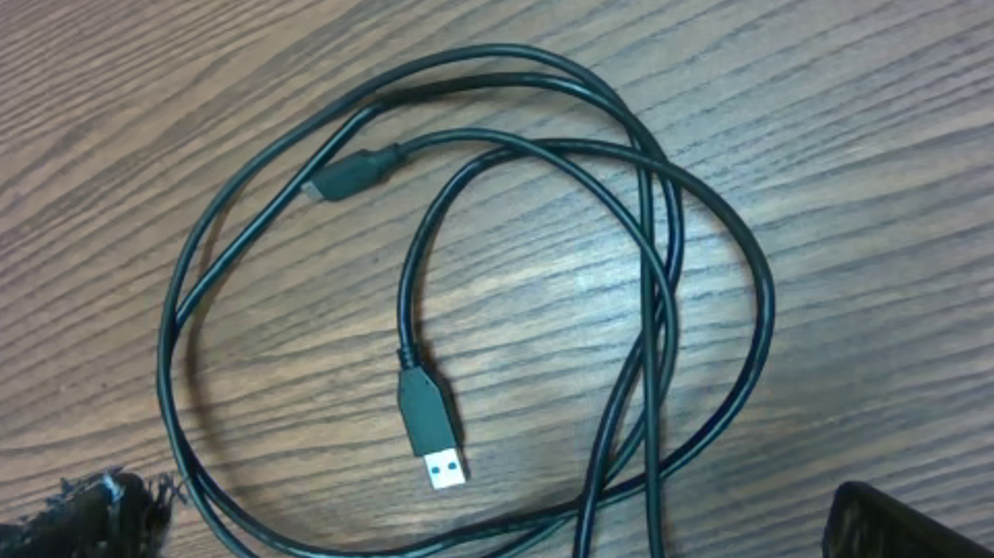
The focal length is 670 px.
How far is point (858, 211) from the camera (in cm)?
19.6
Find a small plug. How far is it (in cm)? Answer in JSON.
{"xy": [422, 393], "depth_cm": 21.8}
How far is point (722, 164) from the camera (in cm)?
20.8
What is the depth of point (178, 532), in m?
0.249
